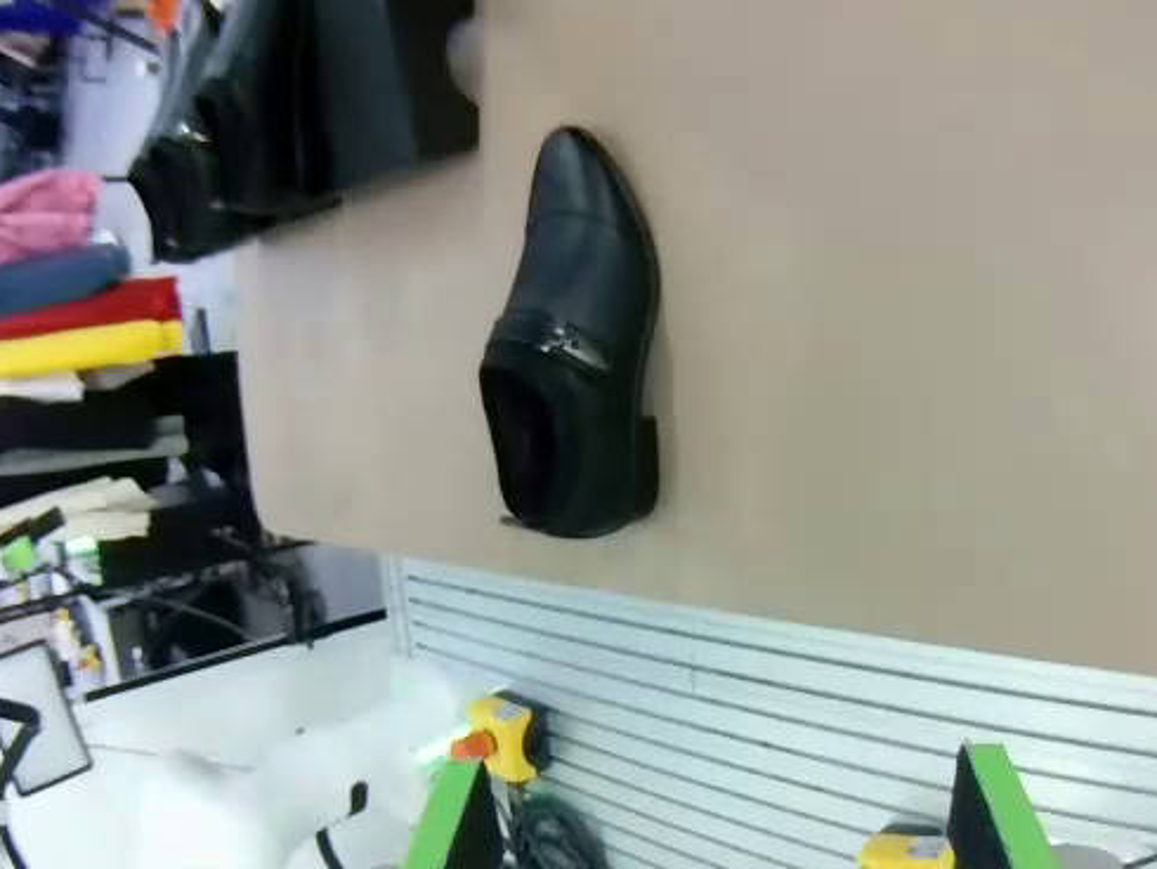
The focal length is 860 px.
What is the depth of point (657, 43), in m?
0.499
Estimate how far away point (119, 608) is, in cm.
281.3
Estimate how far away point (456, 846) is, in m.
0.113
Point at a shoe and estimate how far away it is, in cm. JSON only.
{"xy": [565, 355], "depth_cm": 49.7}
